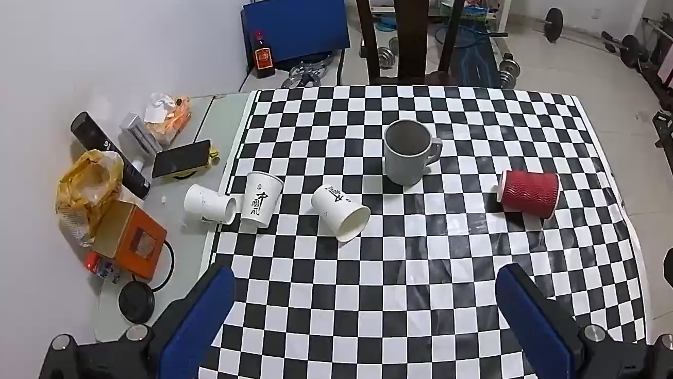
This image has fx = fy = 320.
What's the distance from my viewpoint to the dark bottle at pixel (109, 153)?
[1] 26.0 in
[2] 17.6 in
2
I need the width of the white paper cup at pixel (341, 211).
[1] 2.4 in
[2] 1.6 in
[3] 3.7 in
1
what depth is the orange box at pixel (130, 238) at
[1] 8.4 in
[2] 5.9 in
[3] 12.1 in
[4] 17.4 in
4
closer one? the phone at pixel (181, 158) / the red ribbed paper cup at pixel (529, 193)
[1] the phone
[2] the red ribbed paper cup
2
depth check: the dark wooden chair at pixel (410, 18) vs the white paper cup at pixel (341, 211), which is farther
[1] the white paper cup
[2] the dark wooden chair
2
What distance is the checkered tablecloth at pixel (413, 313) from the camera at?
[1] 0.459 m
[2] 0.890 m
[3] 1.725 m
1
